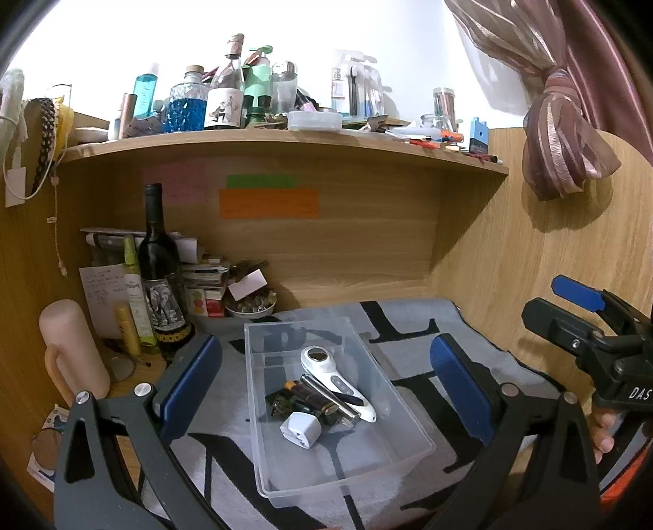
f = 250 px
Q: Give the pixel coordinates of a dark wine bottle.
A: x=160, y=278
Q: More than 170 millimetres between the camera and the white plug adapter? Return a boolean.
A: true
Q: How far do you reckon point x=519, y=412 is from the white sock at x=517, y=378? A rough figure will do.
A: I don't see a white sock.
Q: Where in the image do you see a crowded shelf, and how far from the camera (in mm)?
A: x=285, y=139, 272 millimetres
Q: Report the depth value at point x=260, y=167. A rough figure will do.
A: The camera depth at point x=260, y=167 is 470 millimetres.
